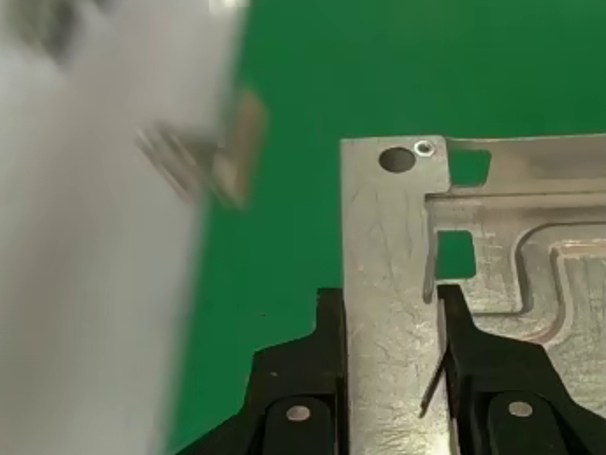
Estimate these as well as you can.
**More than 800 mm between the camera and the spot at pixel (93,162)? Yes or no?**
no

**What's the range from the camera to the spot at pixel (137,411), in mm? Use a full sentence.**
In this image, the depth of the spot at pixel (137,411) is roughly 342 mm.

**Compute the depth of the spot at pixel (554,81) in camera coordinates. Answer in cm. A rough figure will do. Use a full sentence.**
Looking through the camera, the spot at pixel (554,81) is about 39 cm away.

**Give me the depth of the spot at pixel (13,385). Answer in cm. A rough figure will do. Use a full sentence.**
The depth of the spot at pixel (13,385) is 37 cm.

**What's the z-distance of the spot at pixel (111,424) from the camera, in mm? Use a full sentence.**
Relative to the camera, the spot at pixel (111,424) sits at a depth of 342 mm.

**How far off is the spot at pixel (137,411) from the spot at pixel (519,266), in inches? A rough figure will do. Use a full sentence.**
The distance of the spot at pixel (519,266) from the spot at pixel (137,411) is about 8 in.

